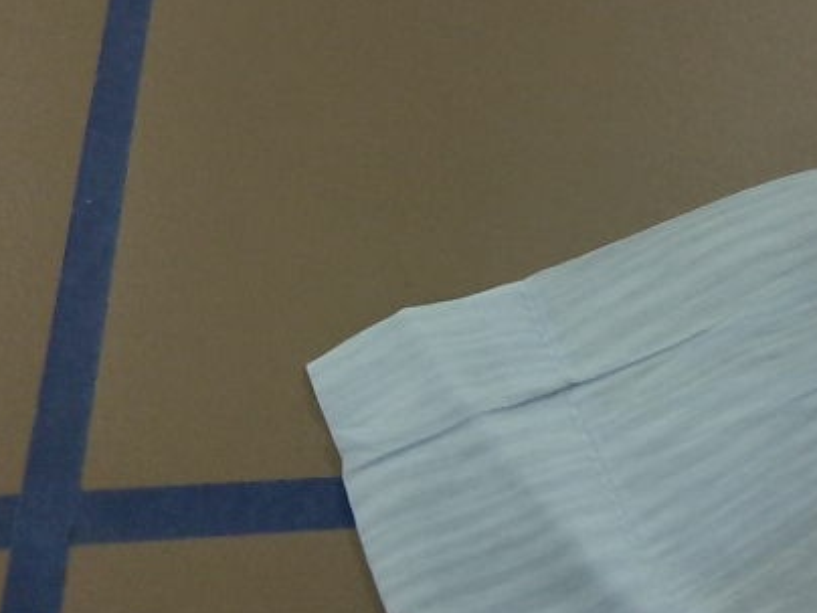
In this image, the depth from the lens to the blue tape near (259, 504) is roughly 17.3 centimeters.
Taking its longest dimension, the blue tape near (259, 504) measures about 4.7 centimeters.
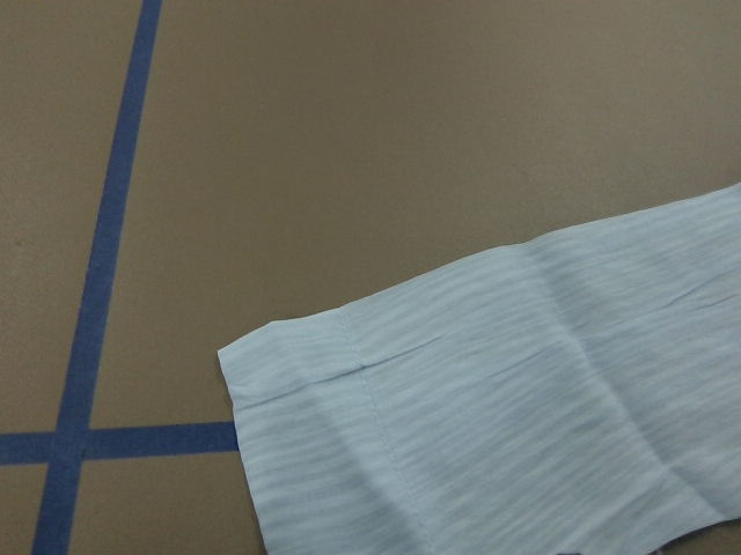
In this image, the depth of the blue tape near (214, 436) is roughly 17.9 centimeters.
